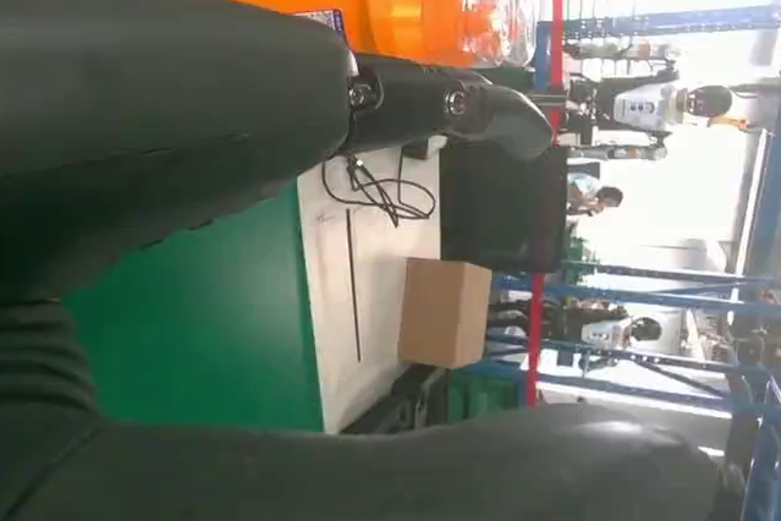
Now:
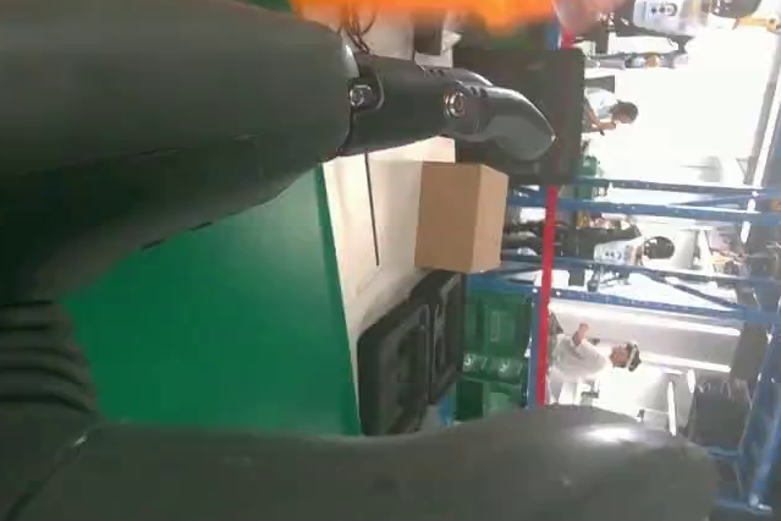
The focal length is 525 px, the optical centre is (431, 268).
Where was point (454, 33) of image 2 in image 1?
[440, 138]
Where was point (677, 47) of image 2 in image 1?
[656, 141]
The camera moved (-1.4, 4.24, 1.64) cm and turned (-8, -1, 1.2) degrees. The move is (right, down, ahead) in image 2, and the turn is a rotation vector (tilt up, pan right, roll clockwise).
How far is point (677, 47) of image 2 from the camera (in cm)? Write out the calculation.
Match in image 1: (656, 141)
Lens distortion: small
Corrected for the turn = (656, 141) rotated by (8, 1, -1.2) degrees = (674, 54)
Disparity in y = 54 − 47 = 7 px, too small to triangulate
Estimated depth ≈ 296.5 cm
